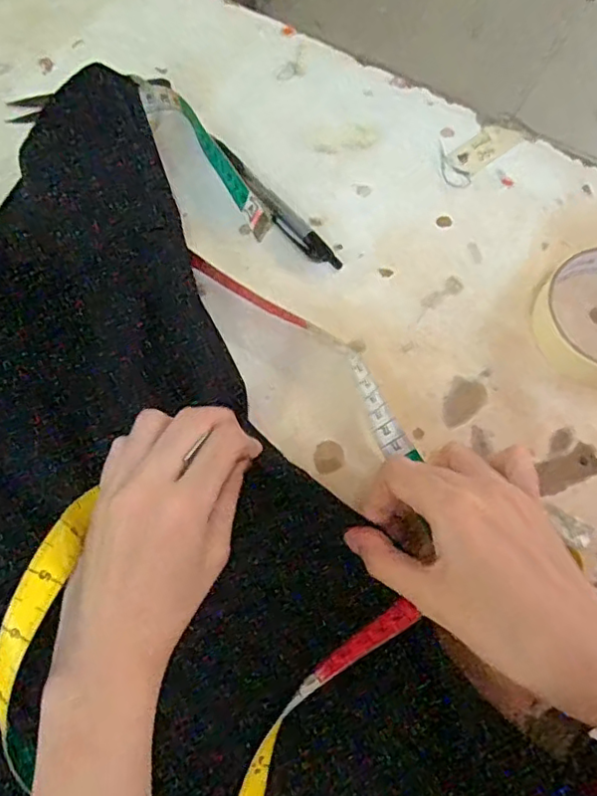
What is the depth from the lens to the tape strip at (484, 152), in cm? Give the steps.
Edges: (457, 173), (516, 130)
Physical size across the view ≈ 5.1 cm
Apparent size = √((516 − 457)² + (173 − 130)²) = 73 px
Focal length ≈ 600 px
Depth = focal length × physical size / apparent size = 600 × 5.1 / 73 = 41.9 cm
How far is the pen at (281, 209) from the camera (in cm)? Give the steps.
Edges: (214, 140), (342, 267)
Physical size across the view ≈ 11.8 cm
Apparent size = √((342 − 214)² + (267 − 140)²) = 180 px
Depth = focal length × physical size / apparent size = 600 × 11.8 / 180 = 39.3 cm
